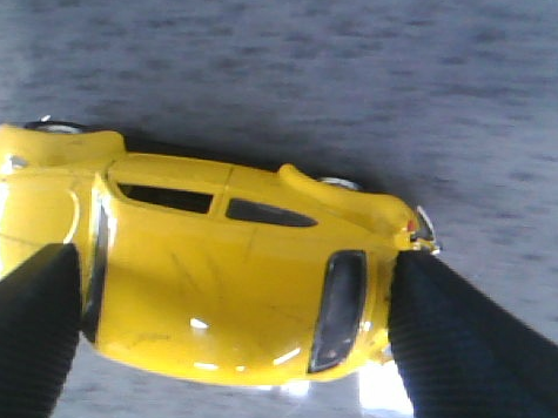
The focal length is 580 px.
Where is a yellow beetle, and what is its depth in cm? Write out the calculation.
Position in the image: (230, 274)
Opposite edges: (170, 374), (211, 161)
Apparent span = sqrt((211 - 170)**2 + (374 - 161)**2) = 217 px
Real span ~ 4.3 cm
Distance from the camera = focal length * real span / apparent span = 580 * 4.3 / 217 = 11.5 cm
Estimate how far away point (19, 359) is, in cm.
8.8
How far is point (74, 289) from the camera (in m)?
0.111
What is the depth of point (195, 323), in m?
0.110
